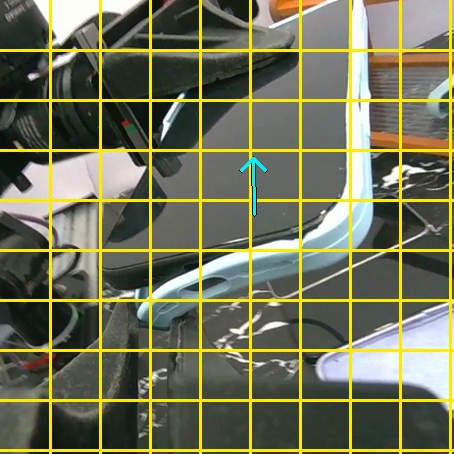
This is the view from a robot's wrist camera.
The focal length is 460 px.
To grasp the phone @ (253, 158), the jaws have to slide right.
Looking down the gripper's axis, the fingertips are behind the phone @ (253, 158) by 1.6 centimeters.
